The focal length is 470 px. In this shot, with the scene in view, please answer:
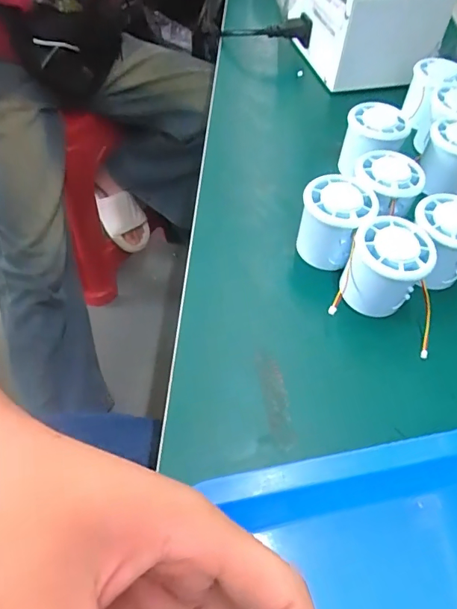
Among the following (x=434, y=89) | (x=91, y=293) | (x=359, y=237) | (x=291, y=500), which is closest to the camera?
(x=291, y=500)

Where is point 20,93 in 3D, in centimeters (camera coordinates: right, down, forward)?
(-36.2, -36.8, 82.3)

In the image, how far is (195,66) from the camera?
869mm

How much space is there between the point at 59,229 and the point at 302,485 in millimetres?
729

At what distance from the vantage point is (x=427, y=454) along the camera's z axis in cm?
26.1

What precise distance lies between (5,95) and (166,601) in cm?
88.8

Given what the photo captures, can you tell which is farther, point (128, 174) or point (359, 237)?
point (128, 174)

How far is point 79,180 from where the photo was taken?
1020 millimetres

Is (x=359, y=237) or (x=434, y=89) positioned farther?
(x=434, y=89)

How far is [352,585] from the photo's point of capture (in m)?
0.263

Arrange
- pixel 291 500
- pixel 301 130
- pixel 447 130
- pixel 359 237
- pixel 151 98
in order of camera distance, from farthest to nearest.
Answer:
pixel 151 98
pixel 301 130
pixel 447 130
pixel 359 237
pixel 291 500

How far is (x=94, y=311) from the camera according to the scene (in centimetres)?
134.0

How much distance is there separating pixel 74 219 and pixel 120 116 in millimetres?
282

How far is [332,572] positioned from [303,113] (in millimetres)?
468

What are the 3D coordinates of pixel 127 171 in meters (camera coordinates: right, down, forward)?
(-0.221, -0.292, 1.026)

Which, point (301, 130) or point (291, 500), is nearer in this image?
point (291, 500)

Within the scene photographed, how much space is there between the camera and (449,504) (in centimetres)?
26.7

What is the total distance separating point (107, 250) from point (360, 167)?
0.883 meters

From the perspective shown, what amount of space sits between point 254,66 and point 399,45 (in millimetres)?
174

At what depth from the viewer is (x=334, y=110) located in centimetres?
54.1

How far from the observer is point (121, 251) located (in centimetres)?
117.5

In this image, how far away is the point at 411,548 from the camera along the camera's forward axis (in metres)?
0.265

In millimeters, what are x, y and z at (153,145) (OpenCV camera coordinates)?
(-153, -325, 956)
